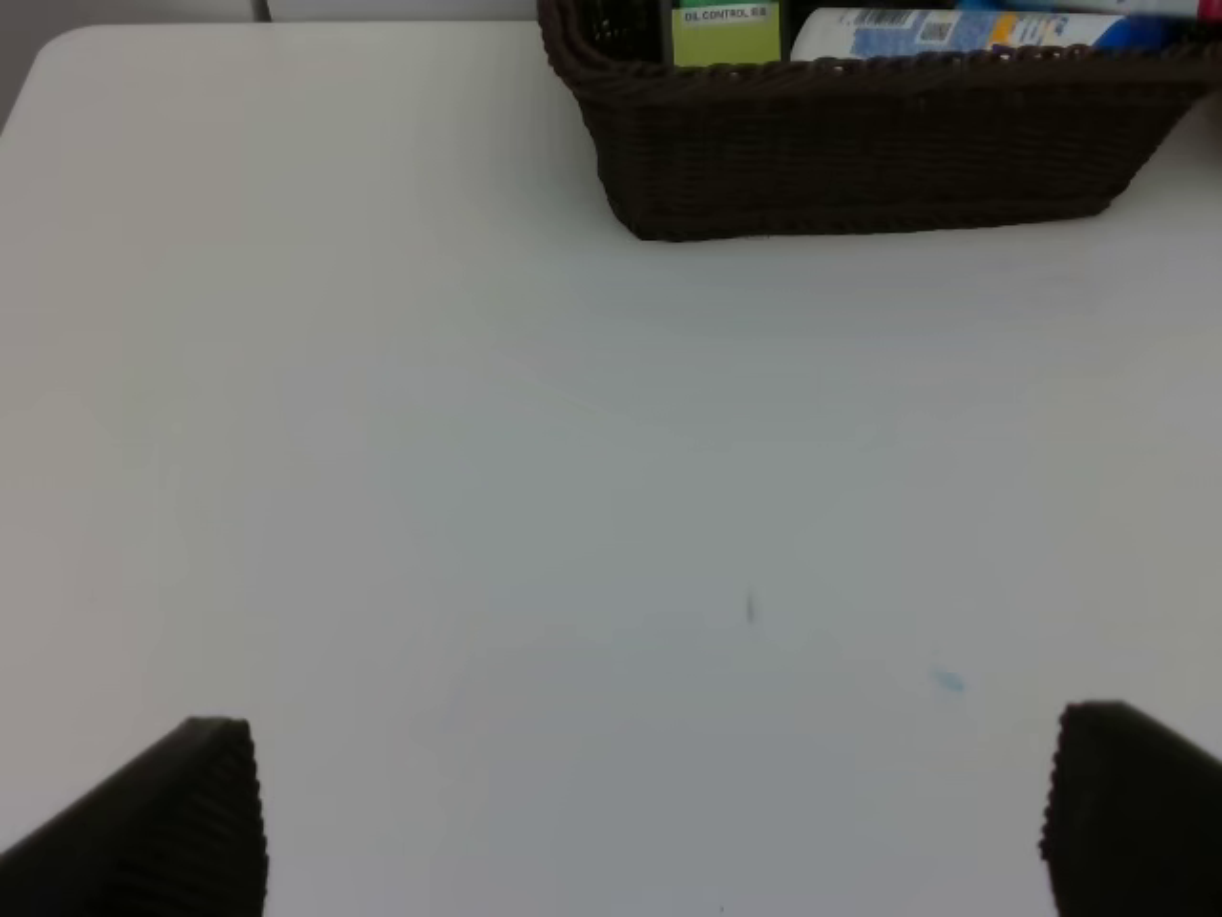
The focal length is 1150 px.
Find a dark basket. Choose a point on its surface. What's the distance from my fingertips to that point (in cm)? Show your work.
Where the fingertips would meet: pixel (653, 748), depth ≈ 12.4 cm
Dark basket: pixel (990, 138), depth ≈ 52.8 cm
Ahead = object depth − fingertip depth = 52.8 − 12.4 = 40.4 cm
Right of the fingertips ≈ 16.3 cm
Down from the fingertips ≈ -17.8 cm
Straight-line distance = √(ahead² + right² + down²) = √(40.4² + 16.3² + (-17.8)²) = 47.1 cm
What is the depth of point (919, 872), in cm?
39.6
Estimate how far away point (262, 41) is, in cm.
67.5
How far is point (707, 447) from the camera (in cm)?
50.2
